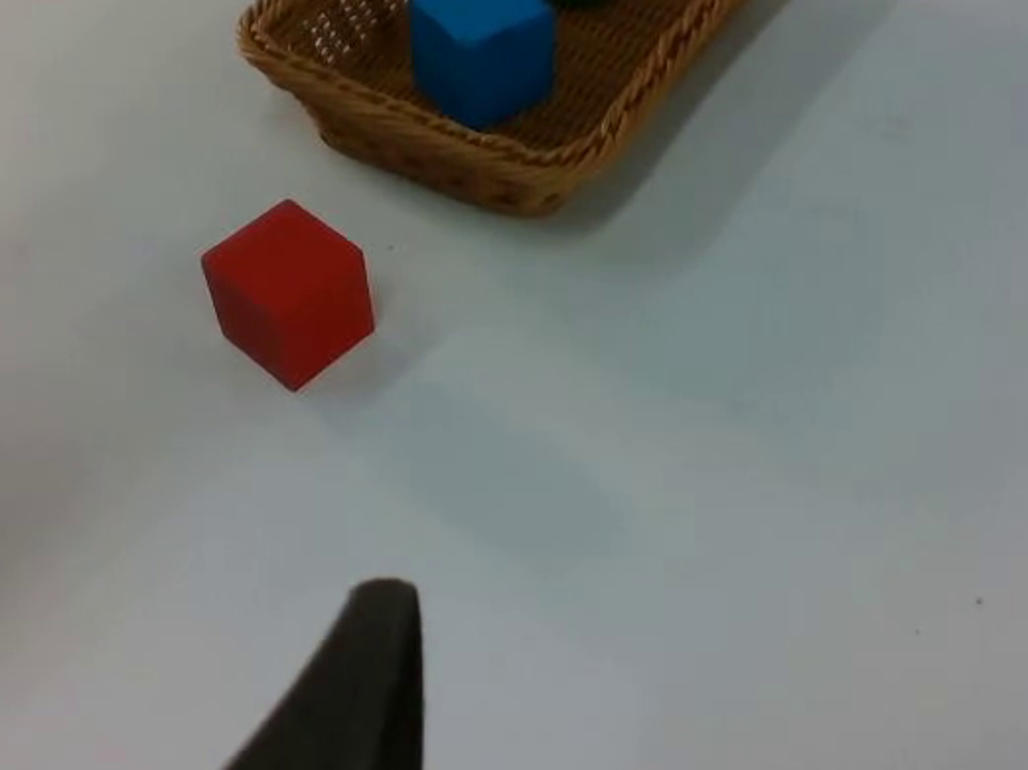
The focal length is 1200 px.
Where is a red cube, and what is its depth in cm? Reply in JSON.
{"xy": [291, 295], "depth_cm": 47.1}
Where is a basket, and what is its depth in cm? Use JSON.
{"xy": [417, 149], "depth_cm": 53.2}
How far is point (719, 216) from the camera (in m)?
0.56
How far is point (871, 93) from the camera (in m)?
0.61
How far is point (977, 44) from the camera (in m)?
0.64
